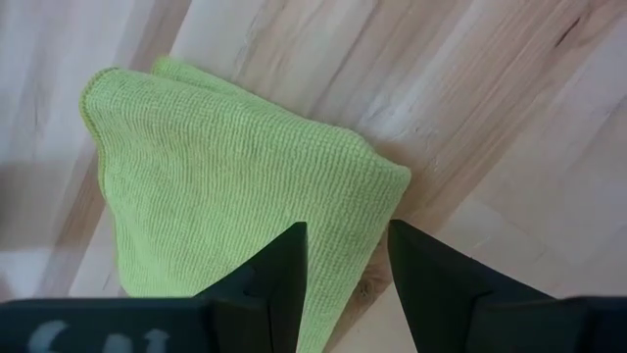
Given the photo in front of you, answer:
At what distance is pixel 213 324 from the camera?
0.035 m

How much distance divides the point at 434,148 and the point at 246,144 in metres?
0.077

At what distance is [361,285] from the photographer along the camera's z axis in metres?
0.146

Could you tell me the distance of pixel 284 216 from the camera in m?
0.135

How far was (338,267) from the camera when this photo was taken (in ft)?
0.435

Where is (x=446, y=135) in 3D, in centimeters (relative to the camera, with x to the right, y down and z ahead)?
(5.2, -1.8, 12.6)

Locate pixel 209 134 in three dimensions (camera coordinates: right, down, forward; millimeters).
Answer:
(-46, -19, 136)

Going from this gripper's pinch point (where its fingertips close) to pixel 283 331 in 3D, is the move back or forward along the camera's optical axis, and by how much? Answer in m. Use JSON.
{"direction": "back", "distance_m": 0.041}

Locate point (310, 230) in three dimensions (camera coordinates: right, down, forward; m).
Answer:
(-0.003, 0.021, 0.131)

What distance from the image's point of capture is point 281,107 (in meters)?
0.149

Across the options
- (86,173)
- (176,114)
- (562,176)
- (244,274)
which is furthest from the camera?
(86,173)

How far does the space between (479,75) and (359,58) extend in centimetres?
4.9

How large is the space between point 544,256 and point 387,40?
4.07 inches

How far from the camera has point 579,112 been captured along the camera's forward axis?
0.108 metres

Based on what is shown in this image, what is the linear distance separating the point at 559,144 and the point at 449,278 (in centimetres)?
8.1

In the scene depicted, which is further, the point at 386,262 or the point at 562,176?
the point at 386,262

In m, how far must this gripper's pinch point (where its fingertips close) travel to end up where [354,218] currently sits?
0.016

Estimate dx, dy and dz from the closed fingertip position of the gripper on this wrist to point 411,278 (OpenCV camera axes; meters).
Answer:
(0.015, 0.007, -0.026)

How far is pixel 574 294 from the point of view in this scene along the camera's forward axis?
0.369ft

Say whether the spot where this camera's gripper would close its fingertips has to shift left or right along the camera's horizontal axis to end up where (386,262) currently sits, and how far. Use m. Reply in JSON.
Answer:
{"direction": "right", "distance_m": 0.021}

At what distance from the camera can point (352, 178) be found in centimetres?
11.9

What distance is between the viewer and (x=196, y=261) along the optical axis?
161 millimetres

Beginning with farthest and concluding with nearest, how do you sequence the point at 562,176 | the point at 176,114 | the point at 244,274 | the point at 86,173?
1. the point at 86,173
2. the point at 176,114
3. the point at 562,176
4. the point at 244,274

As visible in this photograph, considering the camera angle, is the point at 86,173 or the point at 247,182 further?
the point at 86,173

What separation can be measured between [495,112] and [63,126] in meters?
0.282

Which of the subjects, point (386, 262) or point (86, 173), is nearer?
point (386, 262)

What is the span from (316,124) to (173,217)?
90mm
